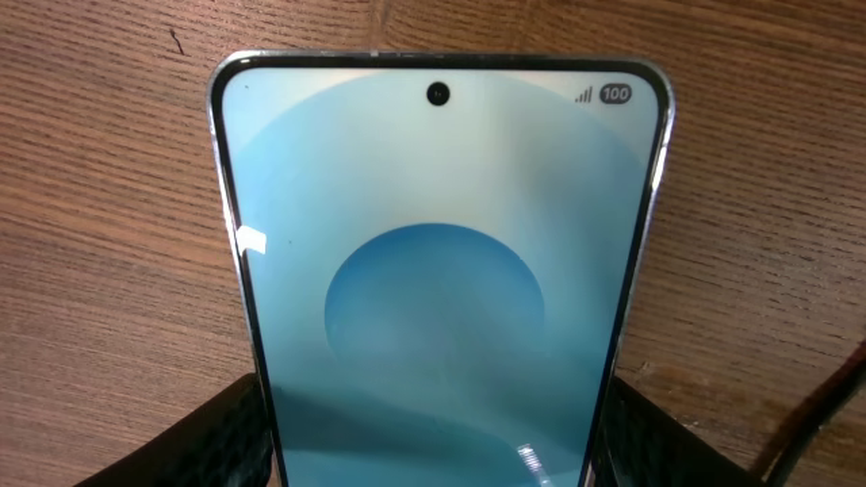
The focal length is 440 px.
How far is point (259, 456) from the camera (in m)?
0.090
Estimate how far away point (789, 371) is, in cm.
13.2
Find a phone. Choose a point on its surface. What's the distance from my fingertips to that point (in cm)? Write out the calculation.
Where the fingertips would meet: at (429, 399), depth ≈ 9.5 cm
Phone: at (440, 180), depth ≈ 7.0 cm
Forward = object depth - fingertip depth = 7.0 - 9.5 = -2.5 cm
Right of the fingertips ≈ 0.2 cm
Down from the fingertips ≈ -4.4 cm
Total distance = √(forward² + right² + down²) = √((-2.5)² + 0.2² + (-4.4)²) = 5.1 cm
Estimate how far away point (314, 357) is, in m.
0.084
